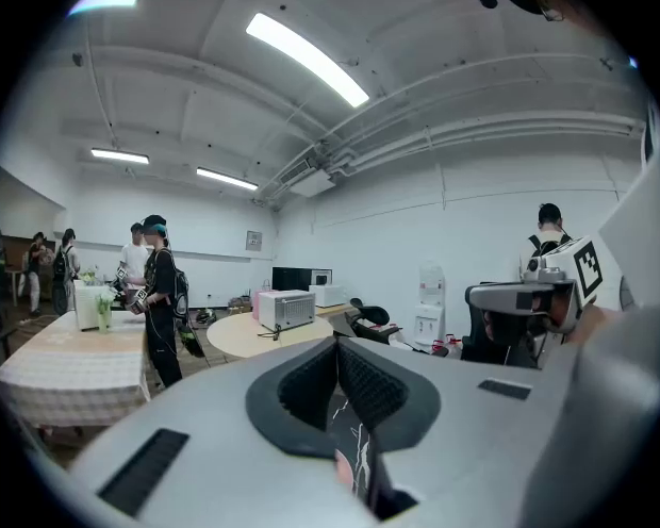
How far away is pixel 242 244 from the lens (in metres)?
4.107

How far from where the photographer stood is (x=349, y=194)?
284.1 cm

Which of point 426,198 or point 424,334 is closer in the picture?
point 424,334

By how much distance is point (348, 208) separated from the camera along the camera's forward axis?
2833 millimetres

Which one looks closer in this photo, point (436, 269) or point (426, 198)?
point (436, 269)

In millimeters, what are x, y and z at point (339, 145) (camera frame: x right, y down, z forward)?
(141, -1934, 2243)

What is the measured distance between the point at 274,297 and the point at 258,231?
3.895 m

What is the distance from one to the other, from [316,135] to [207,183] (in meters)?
2.939

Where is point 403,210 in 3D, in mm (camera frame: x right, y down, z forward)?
(1050, -765, 2085)

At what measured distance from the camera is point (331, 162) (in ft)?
7.830

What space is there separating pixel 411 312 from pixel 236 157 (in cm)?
420.0

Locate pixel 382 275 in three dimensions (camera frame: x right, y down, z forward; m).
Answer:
(0.764, 0.164, 2.252)

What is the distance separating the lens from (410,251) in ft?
6.519

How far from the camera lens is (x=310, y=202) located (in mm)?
3693

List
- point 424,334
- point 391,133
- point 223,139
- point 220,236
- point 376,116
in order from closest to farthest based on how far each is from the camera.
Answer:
point 424,334 < point 376,116 < point 391,133 < point 223,139 < point 220,236

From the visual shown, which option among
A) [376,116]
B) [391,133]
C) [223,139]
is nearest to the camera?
[376,116]

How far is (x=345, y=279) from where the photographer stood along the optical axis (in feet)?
8.968

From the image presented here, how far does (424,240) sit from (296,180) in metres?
2.506

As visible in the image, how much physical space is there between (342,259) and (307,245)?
1.131 m

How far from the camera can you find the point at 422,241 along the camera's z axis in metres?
1.886

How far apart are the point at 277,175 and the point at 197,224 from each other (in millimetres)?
2422

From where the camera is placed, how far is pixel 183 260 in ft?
10.133

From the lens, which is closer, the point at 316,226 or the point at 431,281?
the point at 431,281
